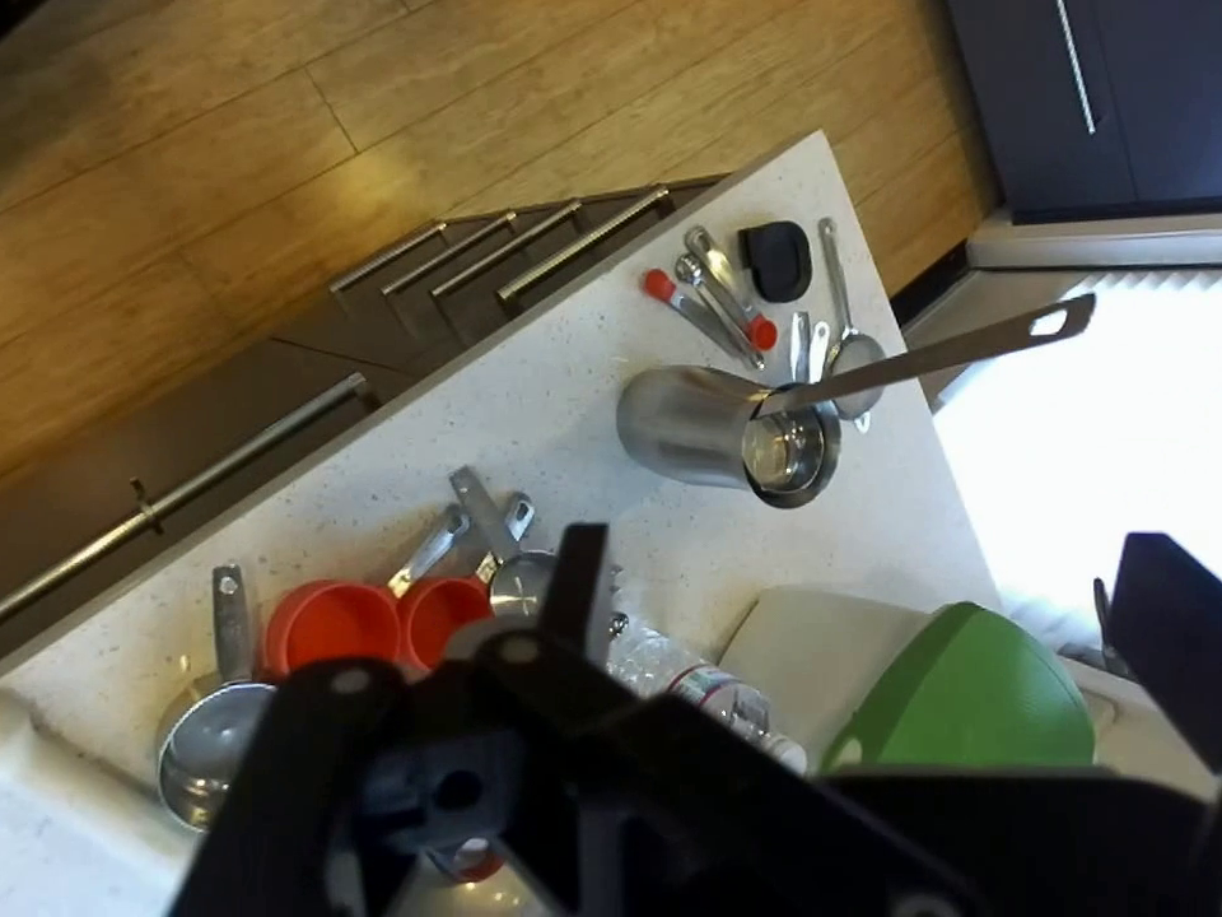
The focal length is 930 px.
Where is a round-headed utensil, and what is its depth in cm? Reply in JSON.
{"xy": [213, 715], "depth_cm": 53.6}
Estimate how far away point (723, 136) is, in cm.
174.6
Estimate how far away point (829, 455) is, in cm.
60.0
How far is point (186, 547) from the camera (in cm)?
54.7
